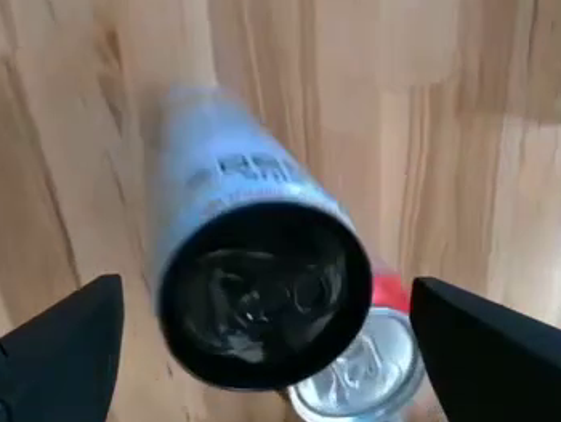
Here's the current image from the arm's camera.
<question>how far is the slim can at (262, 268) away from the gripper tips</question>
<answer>1.9 cm</answer>
